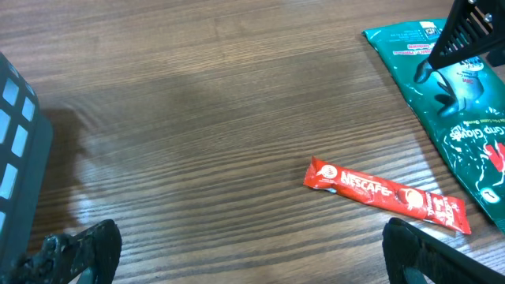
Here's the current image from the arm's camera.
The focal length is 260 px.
(1) Teleop check — nudging the hand 40 cm forward, would it still be short of the green packet? Yes or no?
Solution: No
(2) If you want to line up with the green packet, is it a left or a right move?
Solution: Right
(3) Should you shift left or right to be lined up with the red sachet?
Solution: Right
(4) Tell me the distance between the camera and the red sachet. Measure in centimeters. Roughly is fine.
Solution: ~24 cm
